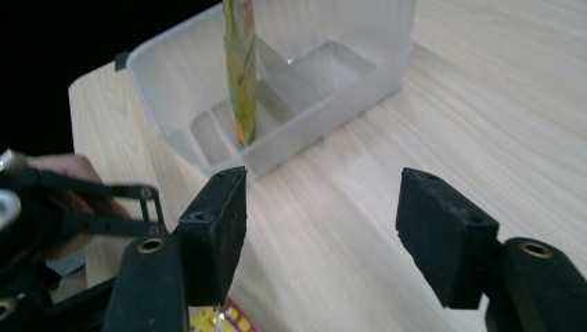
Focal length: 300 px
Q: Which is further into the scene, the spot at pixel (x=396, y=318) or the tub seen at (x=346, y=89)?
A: the tub seen at (x=346, y=89)
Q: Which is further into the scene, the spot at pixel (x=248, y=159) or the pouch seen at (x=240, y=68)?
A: the spot at pixel (x=248, y=159)
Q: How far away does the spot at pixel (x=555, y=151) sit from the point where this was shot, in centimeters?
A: 23.4 cm
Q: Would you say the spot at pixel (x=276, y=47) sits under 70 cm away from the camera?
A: yes
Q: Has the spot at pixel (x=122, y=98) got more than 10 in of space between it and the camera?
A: yes
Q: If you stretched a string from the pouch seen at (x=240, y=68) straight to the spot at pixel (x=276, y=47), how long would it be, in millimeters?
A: 160 mm
